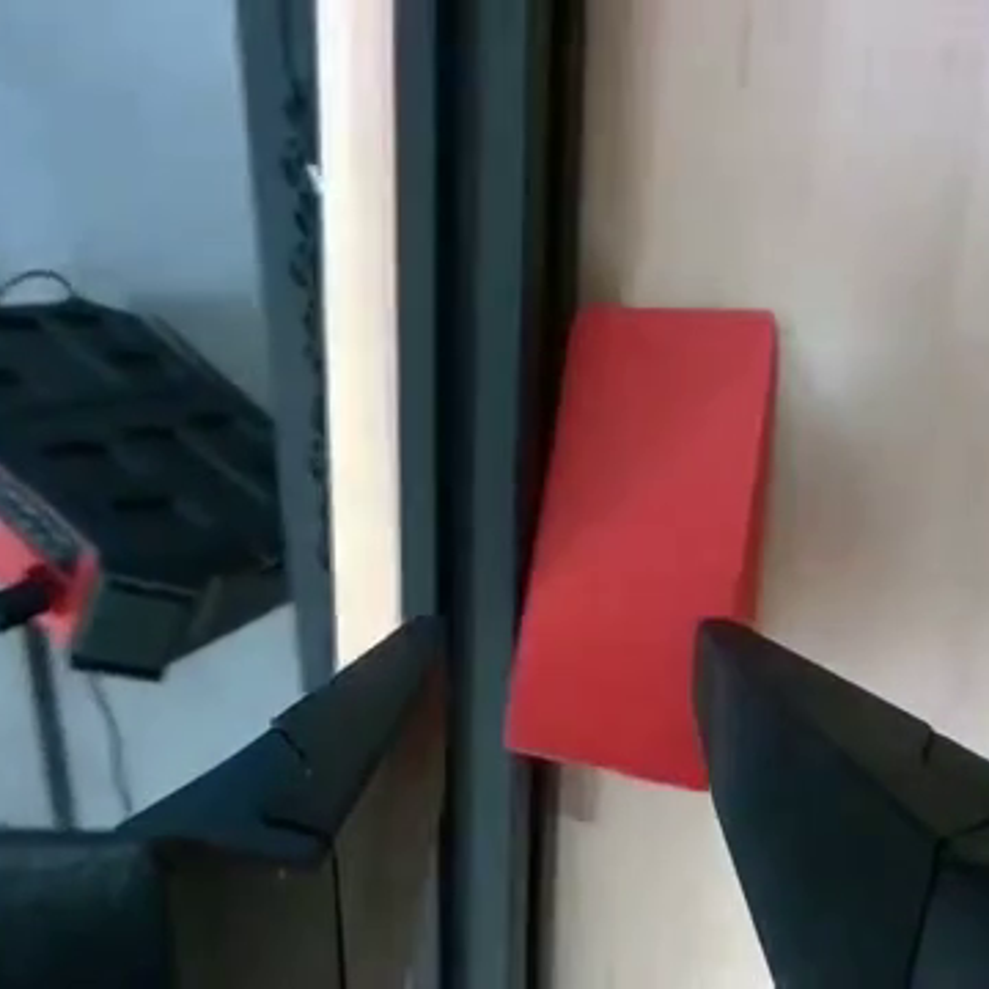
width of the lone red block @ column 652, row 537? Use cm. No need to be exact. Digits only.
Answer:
3
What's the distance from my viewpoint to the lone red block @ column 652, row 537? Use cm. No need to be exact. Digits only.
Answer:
12
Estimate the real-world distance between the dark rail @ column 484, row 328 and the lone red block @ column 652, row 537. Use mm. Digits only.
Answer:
36
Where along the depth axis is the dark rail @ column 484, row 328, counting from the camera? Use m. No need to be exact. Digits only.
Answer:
0.12
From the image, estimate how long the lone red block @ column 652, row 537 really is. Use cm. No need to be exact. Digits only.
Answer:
6
